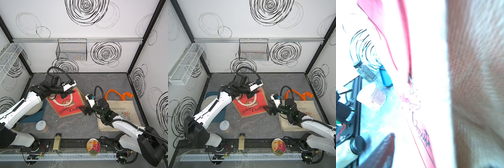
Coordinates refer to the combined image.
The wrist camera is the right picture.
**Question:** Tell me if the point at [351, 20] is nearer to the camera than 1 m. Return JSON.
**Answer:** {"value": true}

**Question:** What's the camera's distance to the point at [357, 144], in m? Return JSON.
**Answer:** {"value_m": 0.259}

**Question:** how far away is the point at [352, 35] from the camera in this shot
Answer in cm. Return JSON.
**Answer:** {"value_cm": 53.4}

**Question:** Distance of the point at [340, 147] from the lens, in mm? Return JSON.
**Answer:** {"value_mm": 258}

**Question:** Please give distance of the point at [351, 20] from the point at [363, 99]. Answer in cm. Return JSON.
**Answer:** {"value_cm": 42.7}

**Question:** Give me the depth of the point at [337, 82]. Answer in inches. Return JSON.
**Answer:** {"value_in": 24.0}

